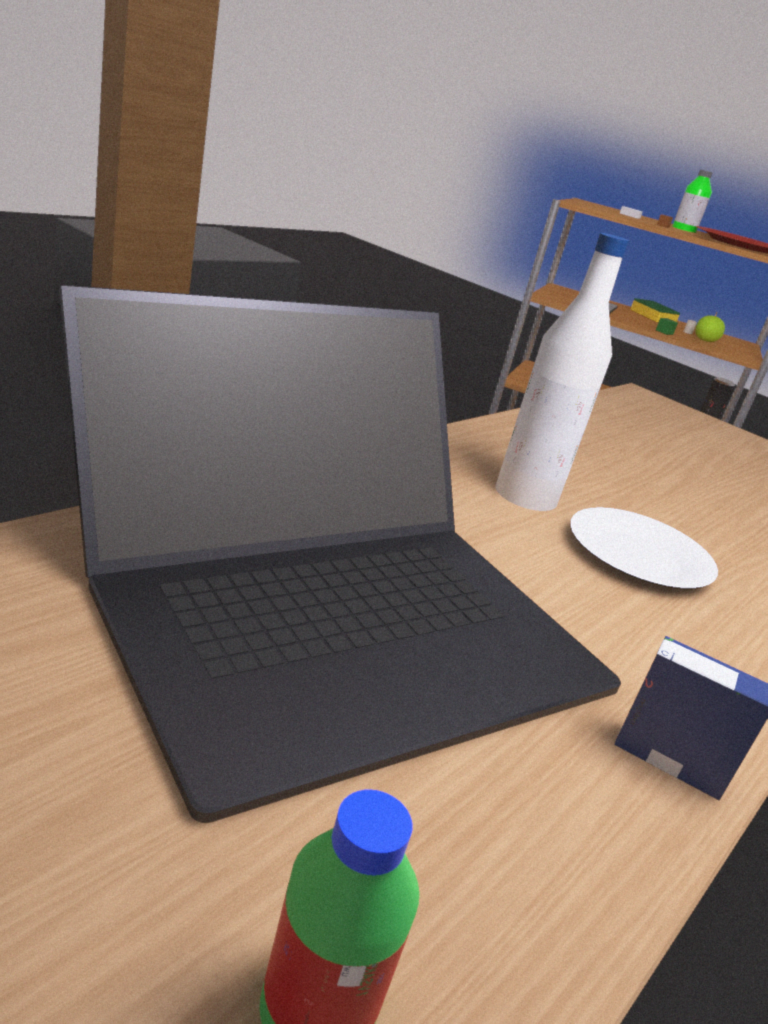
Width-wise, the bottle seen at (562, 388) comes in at 2.8 in.
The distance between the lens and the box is 21.1 in.
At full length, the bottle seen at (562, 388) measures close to 11.9 in.
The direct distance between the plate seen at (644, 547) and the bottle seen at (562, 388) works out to 7.9 in.
